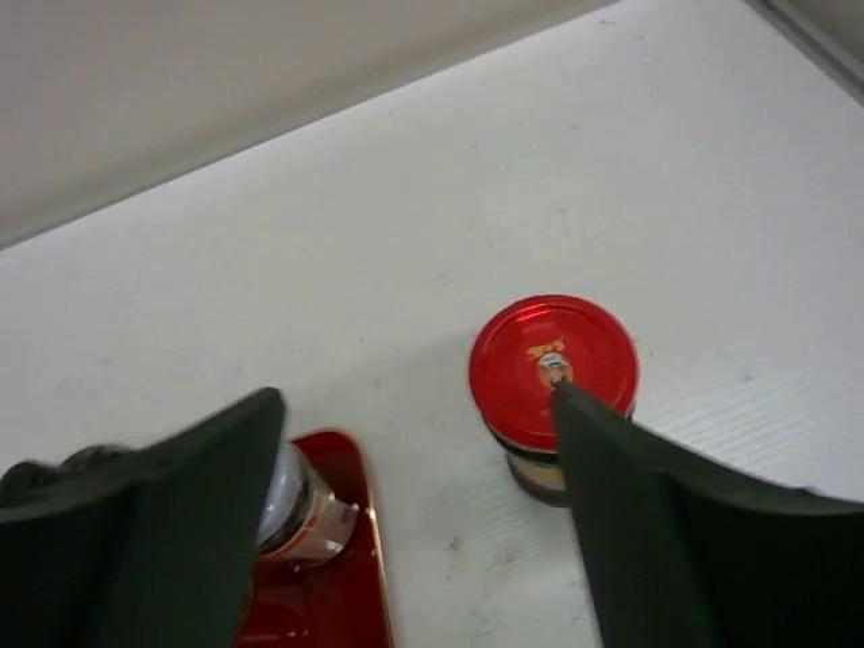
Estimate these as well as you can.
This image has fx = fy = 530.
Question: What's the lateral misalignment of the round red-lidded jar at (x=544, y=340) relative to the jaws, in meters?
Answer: right by 0.050

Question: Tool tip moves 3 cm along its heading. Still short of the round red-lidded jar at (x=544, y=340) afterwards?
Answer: yep

